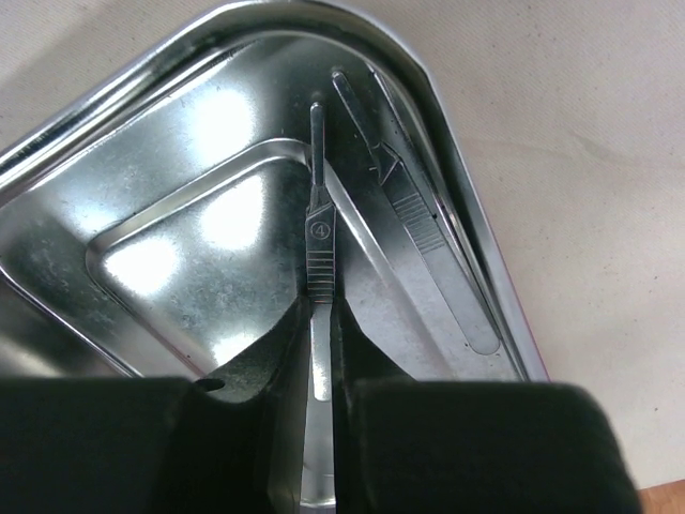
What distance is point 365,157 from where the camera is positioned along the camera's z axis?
0.400 ft

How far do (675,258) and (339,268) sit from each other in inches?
4.64

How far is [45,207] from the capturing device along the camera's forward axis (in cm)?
12.7

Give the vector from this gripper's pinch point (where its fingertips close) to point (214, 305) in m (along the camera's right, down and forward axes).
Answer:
(-0.039, -0.001, 0.003)

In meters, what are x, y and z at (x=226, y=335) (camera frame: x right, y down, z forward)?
(-0.044, 0.031, 0.161)

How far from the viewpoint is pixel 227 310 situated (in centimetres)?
15.3

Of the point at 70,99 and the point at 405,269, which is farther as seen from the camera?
the point at 405,269

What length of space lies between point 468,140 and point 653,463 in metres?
0.223

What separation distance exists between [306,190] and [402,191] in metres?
0.030

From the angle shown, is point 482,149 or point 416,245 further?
point 416,245

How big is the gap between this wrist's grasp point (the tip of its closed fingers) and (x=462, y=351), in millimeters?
64

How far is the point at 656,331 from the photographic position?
0.541 ft

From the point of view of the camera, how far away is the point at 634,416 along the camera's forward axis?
0.650 ft

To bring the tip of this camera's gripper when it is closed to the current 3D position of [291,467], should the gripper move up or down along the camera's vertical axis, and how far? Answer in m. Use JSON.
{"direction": "down", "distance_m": 0.022}

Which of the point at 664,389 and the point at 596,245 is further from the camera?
the point at 664,389

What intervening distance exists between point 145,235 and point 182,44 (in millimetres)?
61

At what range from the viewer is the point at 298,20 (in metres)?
0.100

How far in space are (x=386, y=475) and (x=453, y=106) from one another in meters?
0.104

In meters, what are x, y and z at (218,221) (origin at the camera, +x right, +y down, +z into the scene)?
(-0.038, -0.011, 0.132)

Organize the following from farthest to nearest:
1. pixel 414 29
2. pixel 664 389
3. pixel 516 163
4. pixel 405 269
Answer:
pixel 664 389
pixel 405 269
pixel 516 163
pixel 414 29

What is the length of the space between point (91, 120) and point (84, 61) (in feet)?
0.049

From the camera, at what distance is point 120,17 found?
0.099m

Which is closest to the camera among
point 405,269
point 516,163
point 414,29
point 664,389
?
point 414,29

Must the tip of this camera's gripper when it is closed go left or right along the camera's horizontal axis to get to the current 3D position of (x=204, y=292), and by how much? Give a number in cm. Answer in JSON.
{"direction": "left", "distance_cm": 4.2}

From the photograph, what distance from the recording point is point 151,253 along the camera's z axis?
138 millimetres

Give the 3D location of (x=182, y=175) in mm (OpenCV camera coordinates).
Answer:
(-47, -24, 123)

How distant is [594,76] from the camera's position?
0.357 ft
